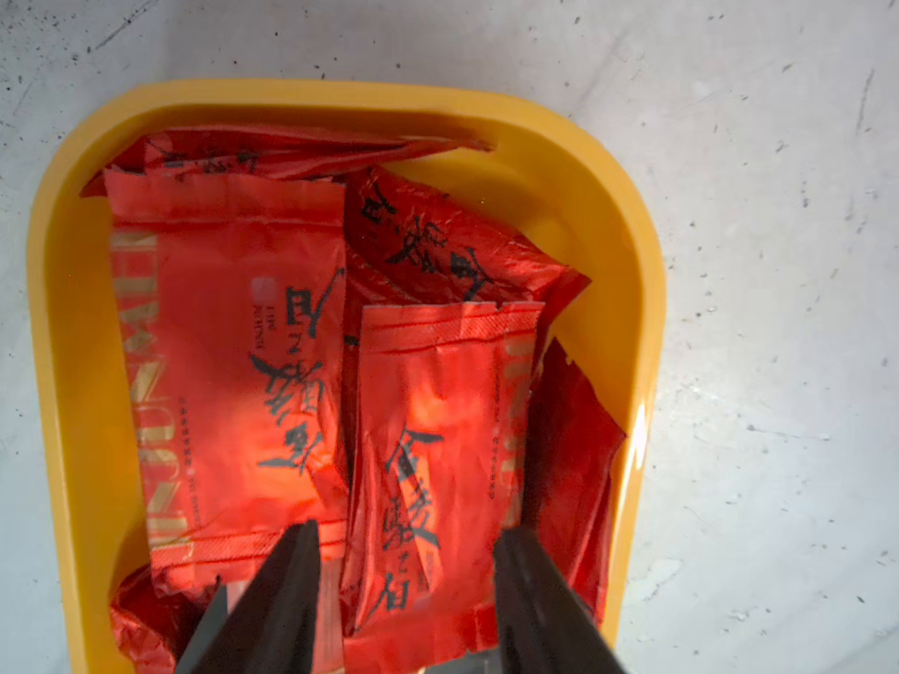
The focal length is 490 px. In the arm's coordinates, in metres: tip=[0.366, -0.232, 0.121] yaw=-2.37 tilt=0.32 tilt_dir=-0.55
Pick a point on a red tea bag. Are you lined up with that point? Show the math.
Red tea bag: pixel (577, 438)
Going straight down, the gripper lands at: (424, 459)
Gap right in the image ≈ 0.042 m
Gap up in the image ≈ 0.001 m
Image right, in the arm's axes = (cos(yaw), sin(yaw)) = (cos(-2.37), sin(-2.37)) = (-0.717, -0.697)
Image up, in the arm's axes = (-sin(yaw), cos(yaw)) = (0.697, -0.717)
Move = gap right × image right + gap up × image up = 0.042 × (-0.717, -0.697) + 0.001 × (0.697, -0.717) = (-0.029, -0.030) m
New position = tip + move = (0.366, -0.232) + (-0.029, -0.030) = (0.337, -0.262) m
Distance to move = √((-0.029)² + (-0.030)²) = 0.042 m
Lined up (within 0.02 m)? 0.042 ≥ 0.02, so no
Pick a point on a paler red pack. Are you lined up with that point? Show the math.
Paler red pack: pixel (446, 357)
Going straight down, the gripper lands at: (424, 459)
Gap right in the image ≈ 0.005 m
Gap up in the image ≈ 0.024 m
Image right, in the arm's axes = (cos(yaw), sin(yaw)) = (cos(-2.37), sin(-2.37)) = (-0.717, -0.697)
Image up, in the arm's axes = (-sin(yaw), cos(yaw)) = (0.697, -0.717)
Move = gap right × image right + gap up × image up = 0.005 × (-0.717, -0.697) + 0.024 × (0.697, -0.717) = (0.013, -0.021) m
New position = tip + move = (0.366, -0.232) + (0.013, -0.021) = (0.379, -0.253) m
Distance to move = √(0.013² + (-0.021)²) = 0.025 m
Lined up (within 0.02 m)? 0.025 ≥ 0.02, so no
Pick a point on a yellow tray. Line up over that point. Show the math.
Yellow tray: pixel (610, 233)
Going straight down, the gripper lands at: (424, 459)
Gap right in the image ≈ 0.047 m
Gap up in the image ≈ 0.055 m
Image right, in the arm's axes = (cos(yaw), sin(yaw)) = (cos(-2.37), sin(-2.37)) = (-0.717, -0.697)
Image up, in the arm's axes = (-sin(yaw), cos(yaw)) = (0.697, -0.717)
Move = gap right × image right + gap up × image up = 0.047 × (-0.717, -0.697) + 0.055 × (0.697, -0.717) = (0.005, -0.072) m
New position = tip + move = (0.366, -0.232) + (0.005, -0.072) = (0.371, -0.304) m
Distance to move = √(0.005² + (-0.072)²) = 0.072 m
Already lined up (within 0.02 m)? 0.072 ≥ 0.02, so no
